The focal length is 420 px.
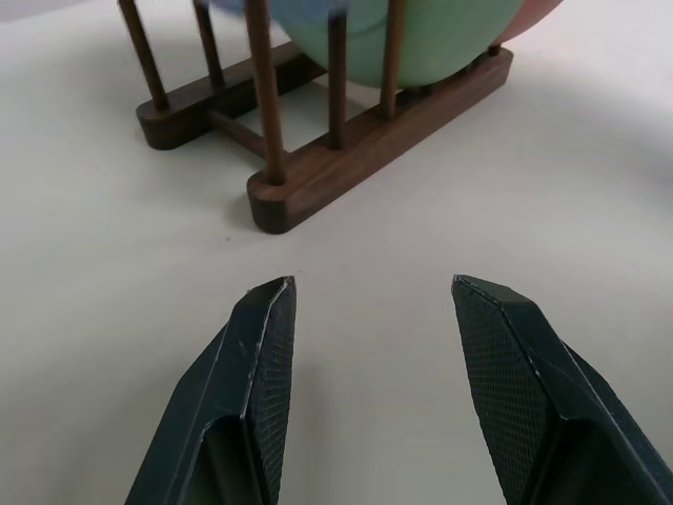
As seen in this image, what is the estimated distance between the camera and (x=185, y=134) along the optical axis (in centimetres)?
23.4

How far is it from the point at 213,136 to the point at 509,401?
0.732ft

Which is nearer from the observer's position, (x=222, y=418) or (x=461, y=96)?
(x=222, y=418)

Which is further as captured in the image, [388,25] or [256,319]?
[388,25]

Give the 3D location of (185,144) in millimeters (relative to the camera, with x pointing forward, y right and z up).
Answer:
(239, -88, 64)

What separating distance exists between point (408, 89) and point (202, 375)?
216 millimetres

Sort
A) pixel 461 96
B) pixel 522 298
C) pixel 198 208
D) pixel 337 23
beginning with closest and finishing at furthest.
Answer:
1. pixel 522 298
2. pixel 337 23
3. pixel 198 208
4. pixel 461 96

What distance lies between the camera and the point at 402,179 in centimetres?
22.5

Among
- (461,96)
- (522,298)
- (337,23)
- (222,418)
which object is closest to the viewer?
(222,418)

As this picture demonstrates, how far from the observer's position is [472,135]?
254 mm

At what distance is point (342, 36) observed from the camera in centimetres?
16.6

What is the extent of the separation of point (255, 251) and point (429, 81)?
0.429 feet

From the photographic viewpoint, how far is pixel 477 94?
0.270 metres

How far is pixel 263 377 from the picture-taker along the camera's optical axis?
69 millimetres

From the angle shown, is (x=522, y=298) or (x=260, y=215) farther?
(x=260, y=215)

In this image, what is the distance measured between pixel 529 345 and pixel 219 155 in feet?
0.671

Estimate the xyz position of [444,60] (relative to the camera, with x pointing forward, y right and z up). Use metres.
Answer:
(0.205, 0.053, 0.097)

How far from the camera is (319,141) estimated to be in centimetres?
20.8

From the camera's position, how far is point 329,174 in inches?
7.72

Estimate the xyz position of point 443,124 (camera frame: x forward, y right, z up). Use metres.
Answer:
(0.257, 0.066, 0.081)

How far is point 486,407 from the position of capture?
8.4cm
